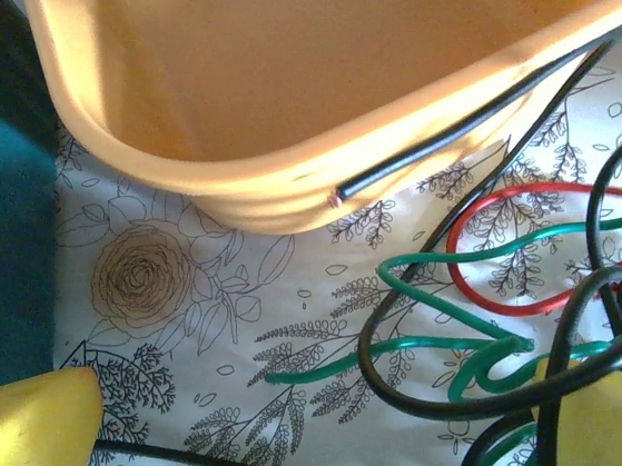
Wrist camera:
Please tell me the depth of the orange tray at 280,71 as seen from the camera.
[1] 0.27 m
[2] 0.17 m
2
Tell me the distance from the camera to the spot at pixel 309,229.
[1] 0.14 m
[2] 0.10 m
1
Relative to the camera, is the spot at pixel 443,117 nearer than the spot at pixel 160,335?
[1] No
[2] Yes
2
The spot at pixel 435,375 — depth?
[1] 0.13 m
[2] 0.06 m
[3] 0.54 m
[4] 0.26 m
1
Measure how much further back the spot at pixel 173,289 is relative to the spot at pixel 425,380.
[1] 0.02 m
[2] 0.08 m
[3] 0.04 m
[4] 0.15 m
1
